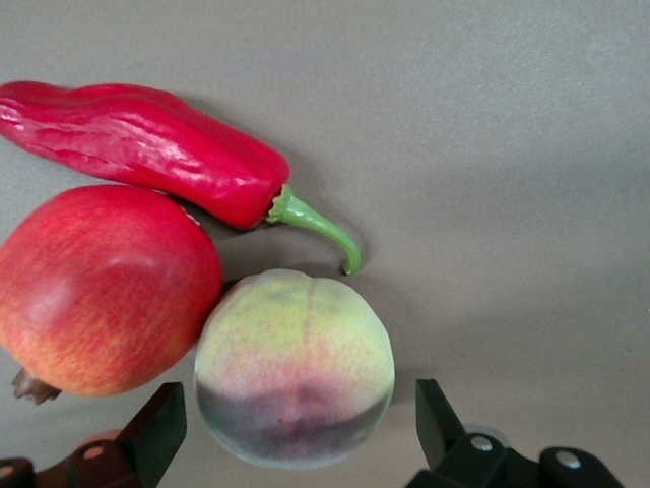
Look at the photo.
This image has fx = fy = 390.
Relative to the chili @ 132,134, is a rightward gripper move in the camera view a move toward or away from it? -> Away from
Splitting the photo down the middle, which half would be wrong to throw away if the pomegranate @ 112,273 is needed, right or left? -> Left
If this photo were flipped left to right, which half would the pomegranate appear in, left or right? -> Right
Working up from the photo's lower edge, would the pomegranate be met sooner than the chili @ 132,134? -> Yes
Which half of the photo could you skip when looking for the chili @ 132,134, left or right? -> Right
